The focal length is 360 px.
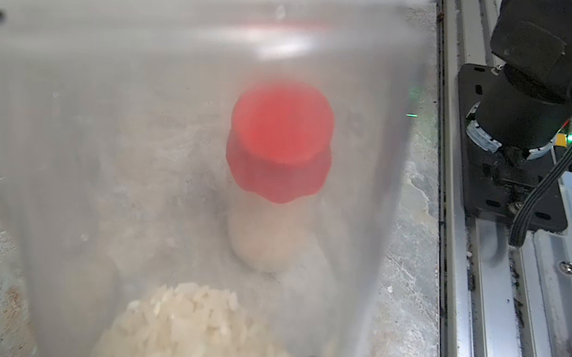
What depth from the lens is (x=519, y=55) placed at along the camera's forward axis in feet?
1.067

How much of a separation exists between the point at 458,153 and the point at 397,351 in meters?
0.202

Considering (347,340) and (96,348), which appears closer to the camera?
(96,348)

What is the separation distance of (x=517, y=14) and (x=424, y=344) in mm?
238

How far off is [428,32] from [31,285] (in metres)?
0.544

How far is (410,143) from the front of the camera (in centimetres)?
41.1

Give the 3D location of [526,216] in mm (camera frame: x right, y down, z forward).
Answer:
(175, 26, 328)

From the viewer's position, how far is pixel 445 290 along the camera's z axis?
331mm

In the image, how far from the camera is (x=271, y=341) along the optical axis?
7.4cm

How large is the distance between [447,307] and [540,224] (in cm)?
11.1

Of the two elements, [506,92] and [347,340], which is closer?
[347,340]

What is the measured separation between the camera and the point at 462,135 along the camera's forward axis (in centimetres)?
41.3

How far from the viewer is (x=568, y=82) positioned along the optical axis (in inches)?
12.24

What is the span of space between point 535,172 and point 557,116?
0.052 meters

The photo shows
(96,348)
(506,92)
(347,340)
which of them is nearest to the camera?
(96,348)

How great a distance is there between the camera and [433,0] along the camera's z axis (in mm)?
584

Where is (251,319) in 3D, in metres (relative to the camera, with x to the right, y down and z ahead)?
(-0.008, 0.027, 0.077)

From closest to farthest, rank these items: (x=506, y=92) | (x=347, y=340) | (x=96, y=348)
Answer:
(x=96, y=348) → (x=347, y=340) → (x=506, y=92)

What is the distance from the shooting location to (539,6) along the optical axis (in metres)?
0.307

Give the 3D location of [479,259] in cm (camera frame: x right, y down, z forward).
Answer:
(15.1, 6.1, 34.3)

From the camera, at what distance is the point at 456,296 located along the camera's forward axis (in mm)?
320
